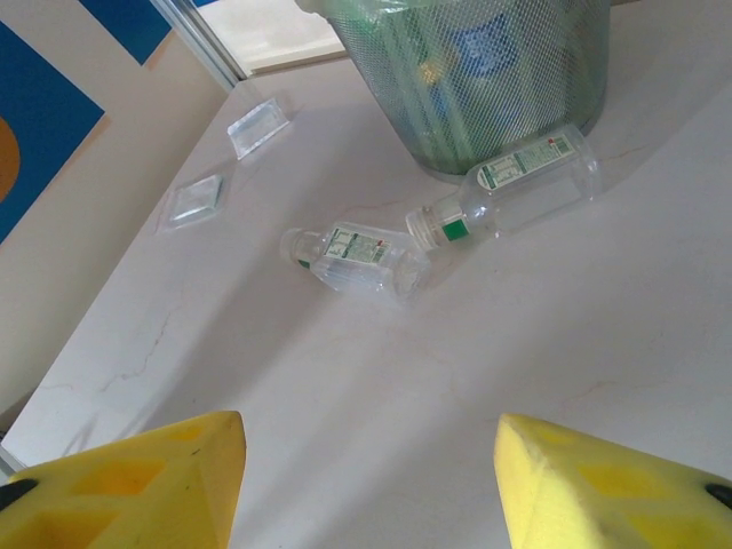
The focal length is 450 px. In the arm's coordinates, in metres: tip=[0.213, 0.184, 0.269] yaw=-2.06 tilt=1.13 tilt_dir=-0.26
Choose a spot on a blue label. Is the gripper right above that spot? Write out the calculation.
Blue label: at (486, 48)
Spot straight below the gripper: (544, 538)
Error right in the picture ≈ 0.043 m, ignoring height (the point only appears left of the landing spot because of the viewpoint)
Error up in the picture ≈ 0.298 m
Picture right, in the arm's axes = (cos(yaw), sin(yaw)) = (cos(-2.06), sin(-2.06)) = (-0.470, -0.883)
Picture up, in the arm's axes = (-sin(yaw), cos(yaw)) = (0.883, -0.470)
Move = error right * picture right + error up * picture up = 0.043 * (-0.470, -0.883) + 0.298 * (0.883, -0.470) = (0.243, -0.178) m
Goal = tip + move = (0.213, 0.184) + (0.243, -0.178) = (0.456, 0.006) m
Distance to move = sqrt(0.243^2 + (-0.178)^2) = 0.301 m
Lined up (within 0.02 m)? 0.301 >= 0.02, so no
